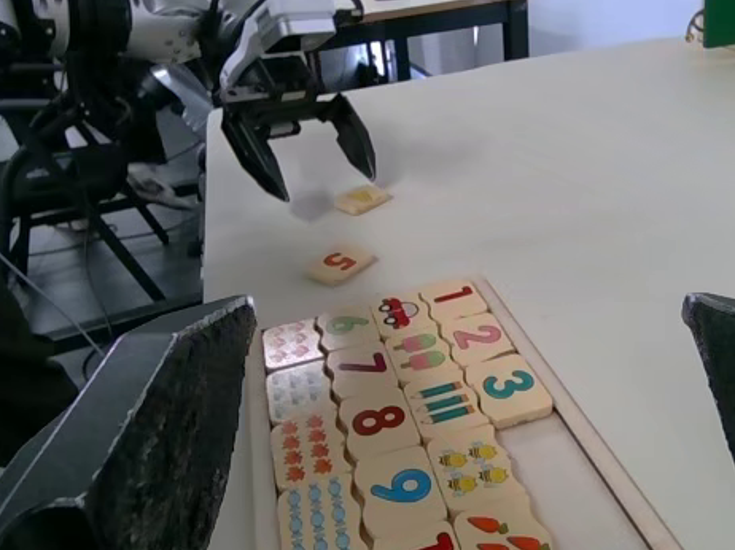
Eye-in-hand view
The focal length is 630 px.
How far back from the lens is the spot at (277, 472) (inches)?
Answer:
~9.4 in
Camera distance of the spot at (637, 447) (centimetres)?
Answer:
~22.2 cm
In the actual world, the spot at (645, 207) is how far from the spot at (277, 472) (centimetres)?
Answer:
~28.3 cm
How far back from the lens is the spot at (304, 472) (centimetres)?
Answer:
~23.6 cm
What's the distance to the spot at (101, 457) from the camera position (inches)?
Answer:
~2.4 in
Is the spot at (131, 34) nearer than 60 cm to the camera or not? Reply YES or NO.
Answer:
YES
